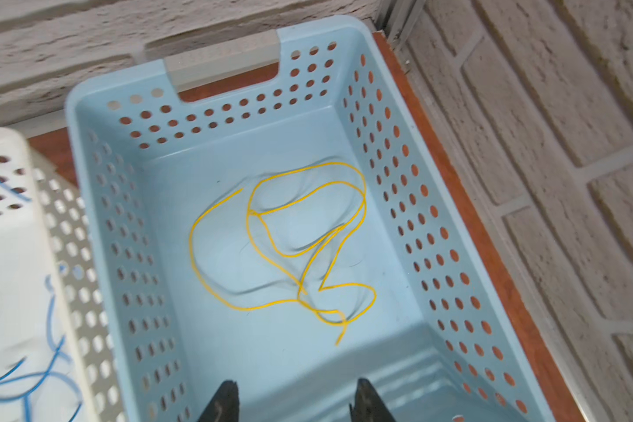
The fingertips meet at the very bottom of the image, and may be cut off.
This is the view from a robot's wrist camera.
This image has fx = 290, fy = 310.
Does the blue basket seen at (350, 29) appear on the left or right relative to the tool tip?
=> right
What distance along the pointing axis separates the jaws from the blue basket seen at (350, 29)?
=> about 19.8 centimetres
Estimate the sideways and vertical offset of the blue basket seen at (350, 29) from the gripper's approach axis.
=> 3.8 centimetres right / 11.5 centimetres up
